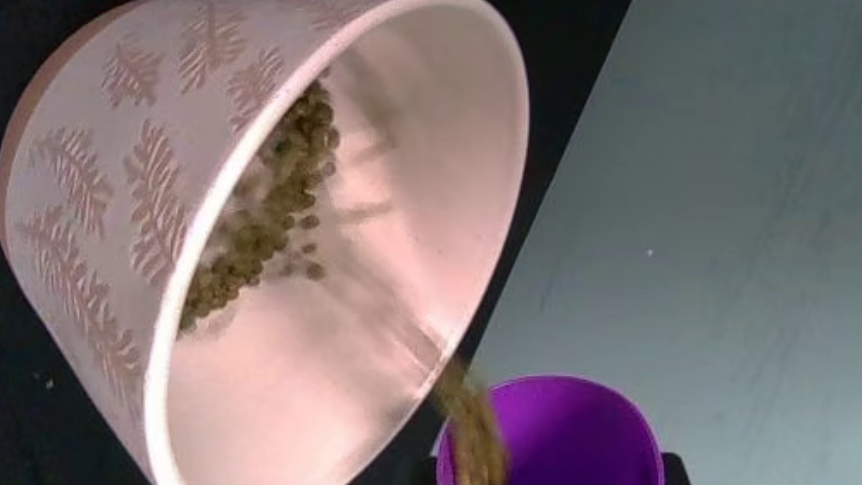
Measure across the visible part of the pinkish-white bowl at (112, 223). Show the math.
Real size ≈ 13.0 cm
Edge pixels: (9, 262), (497, 262)
Size in the image = 497 − 9 = 488 px
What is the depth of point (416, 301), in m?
0.220
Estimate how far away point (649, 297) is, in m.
0.729
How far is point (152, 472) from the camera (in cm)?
11.4
